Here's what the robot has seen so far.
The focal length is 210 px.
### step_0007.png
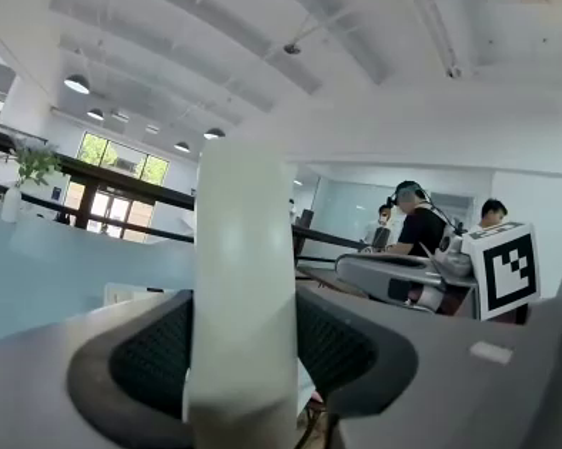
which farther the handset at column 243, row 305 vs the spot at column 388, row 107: The spot at column 388, row 107.
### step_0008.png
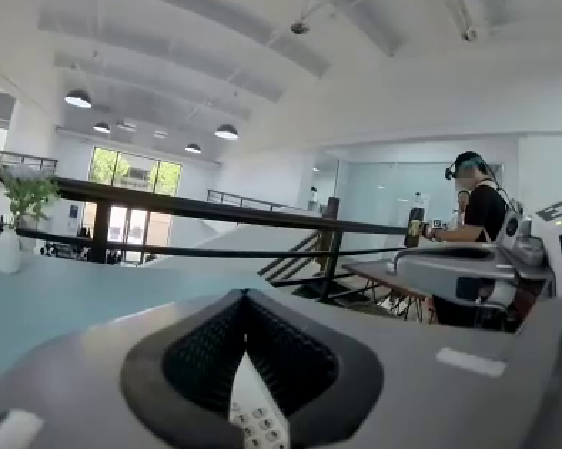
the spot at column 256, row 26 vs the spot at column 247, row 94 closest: The spot at column 256, row 26.
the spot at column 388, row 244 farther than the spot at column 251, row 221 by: 3.08 meters.
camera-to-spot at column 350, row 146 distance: 3.46 meters.
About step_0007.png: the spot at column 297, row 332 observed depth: 0.10 meters.
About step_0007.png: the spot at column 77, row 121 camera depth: 4.19 meters.
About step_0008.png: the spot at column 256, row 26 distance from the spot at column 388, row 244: 4.65 meters.
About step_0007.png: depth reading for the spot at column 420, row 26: 1.79 meters.
